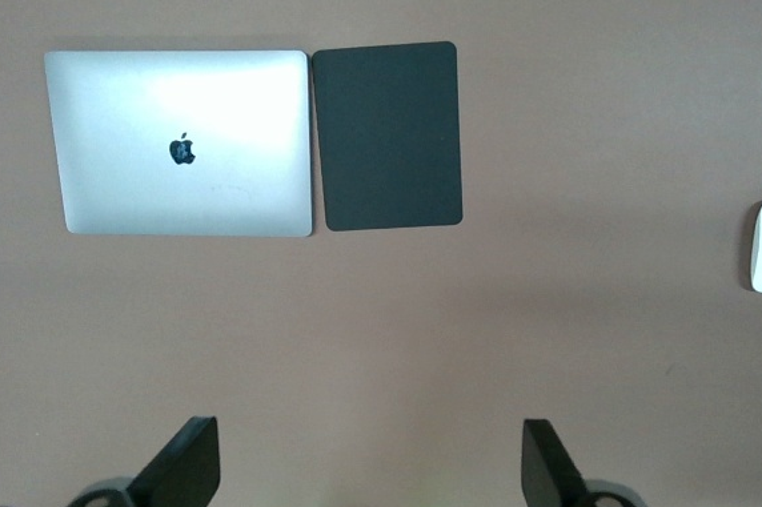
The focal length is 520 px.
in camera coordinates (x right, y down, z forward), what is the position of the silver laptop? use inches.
(-10.2, -5.0, 23.4)
